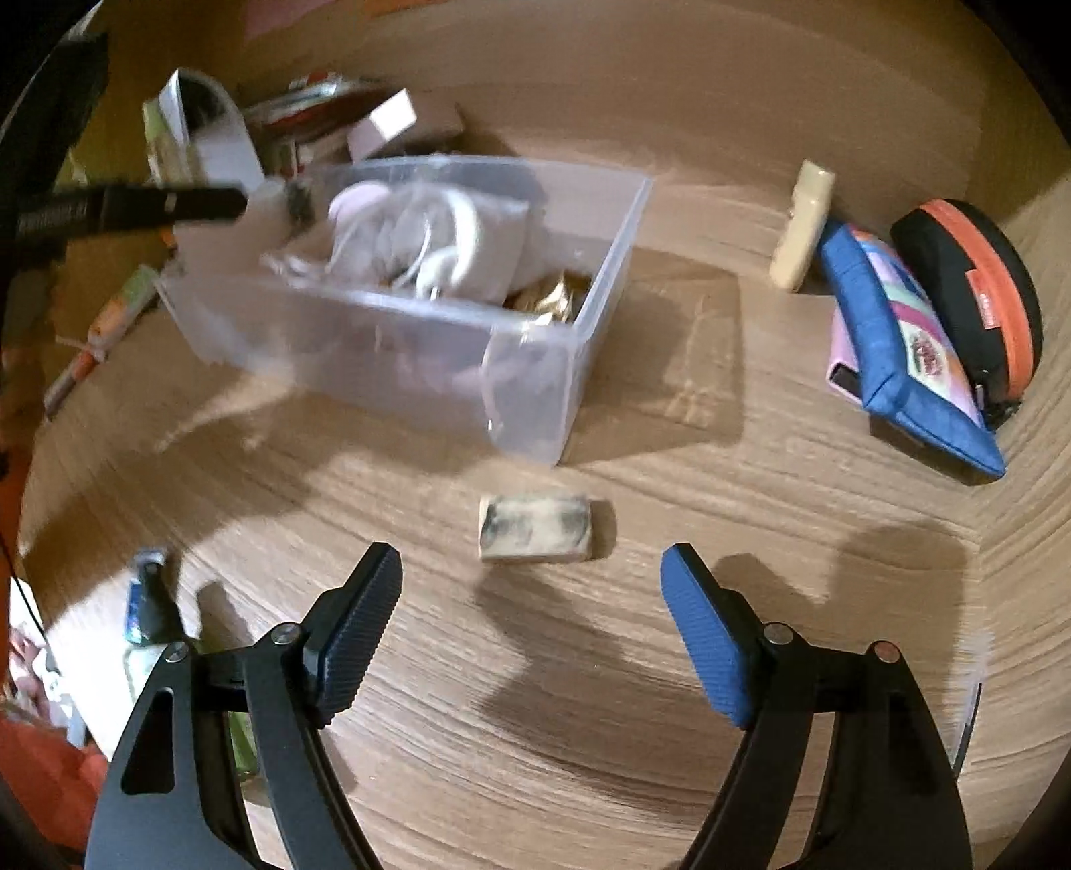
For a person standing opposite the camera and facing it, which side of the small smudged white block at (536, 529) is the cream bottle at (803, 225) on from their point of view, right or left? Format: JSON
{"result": "left"}
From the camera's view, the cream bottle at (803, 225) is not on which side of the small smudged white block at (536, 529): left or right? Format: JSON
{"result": "left"}
